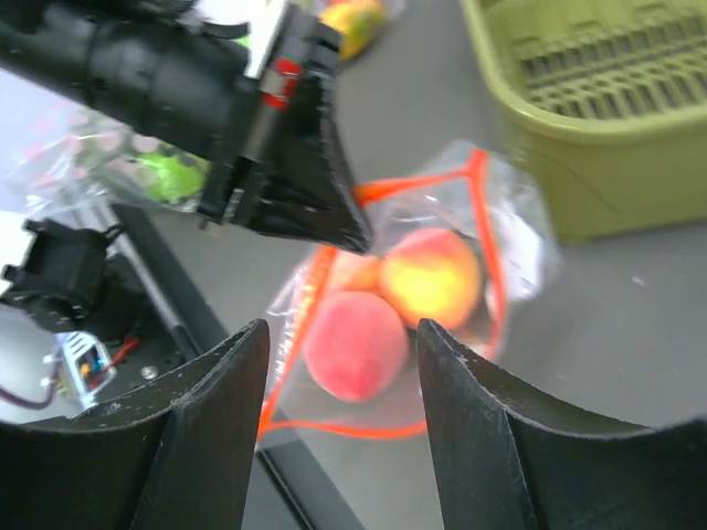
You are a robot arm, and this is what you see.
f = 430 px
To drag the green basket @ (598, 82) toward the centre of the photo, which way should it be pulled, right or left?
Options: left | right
left

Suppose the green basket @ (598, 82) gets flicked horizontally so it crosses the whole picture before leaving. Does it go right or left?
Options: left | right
left

